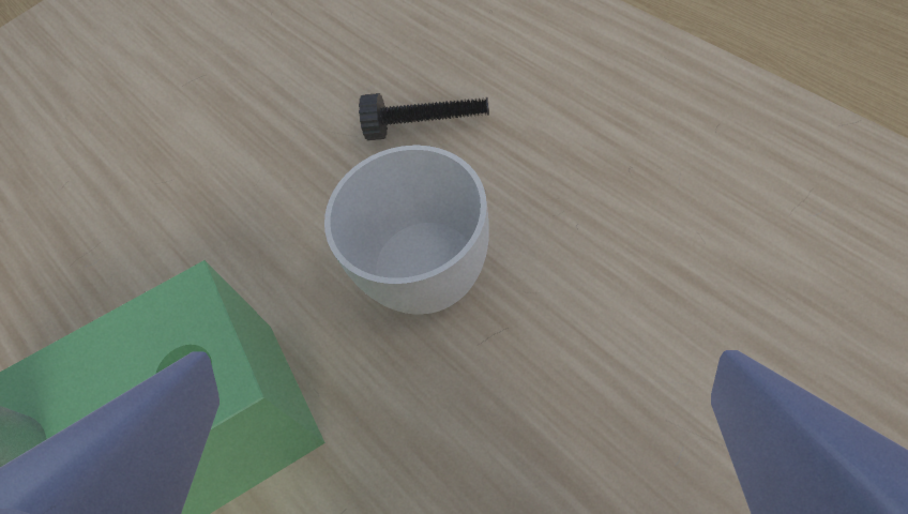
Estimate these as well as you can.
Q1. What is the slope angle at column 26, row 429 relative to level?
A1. 90 deg

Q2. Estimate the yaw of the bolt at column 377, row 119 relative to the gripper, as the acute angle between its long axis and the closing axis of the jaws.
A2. 0 deg

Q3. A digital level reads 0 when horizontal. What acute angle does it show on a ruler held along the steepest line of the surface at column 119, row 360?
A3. 0 deg

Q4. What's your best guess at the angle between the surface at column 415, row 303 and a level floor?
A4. 83 deg

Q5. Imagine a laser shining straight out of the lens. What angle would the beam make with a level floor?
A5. 60 deg

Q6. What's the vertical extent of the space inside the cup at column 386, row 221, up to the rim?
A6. 2 in

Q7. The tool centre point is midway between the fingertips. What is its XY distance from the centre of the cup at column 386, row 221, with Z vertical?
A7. 4 in

